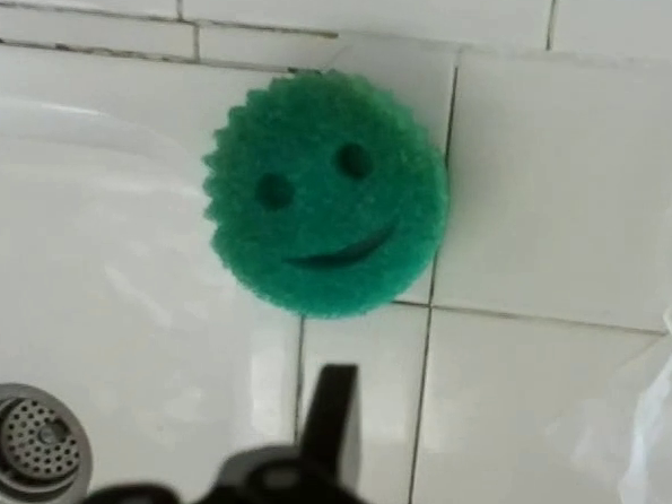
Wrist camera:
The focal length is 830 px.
<question>distance camera the green scrubber @ (326,196)
Roughly is fine.</question>
<answer>about 33 cm</answer>
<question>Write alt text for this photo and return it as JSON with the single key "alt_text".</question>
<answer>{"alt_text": "A round green smiley-face sponge on white tiles beside a white sink with a metal drain"}</answer>
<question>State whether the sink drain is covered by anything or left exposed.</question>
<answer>The sink drain is exposed, with its perforated metal strainer in view.</answer>
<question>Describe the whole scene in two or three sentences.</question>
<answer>A round green sponge with a cut-out smiley face rests on a white tiled surface at the edge of a white sink. A metal drain strainer with small holes is visible at the lower left, and dark lines run between the tiles. Part of a dark gripper shows at the bottom of the view.</answer>
<question>Order the surface at (167,331) and the surface at (469,304) by distance to the camera: which is closest?</question>
<answer>the surface at (469,304)</answer>
<question>The surface at (271,173) — depth? Roughly is fine.</question>
<answer>about 33 cm</answer>
<question>Along the viewing direction, how far away is the surface at (181,136)? Roughly is fine.</question>
<answer>about 38 cm</answer>
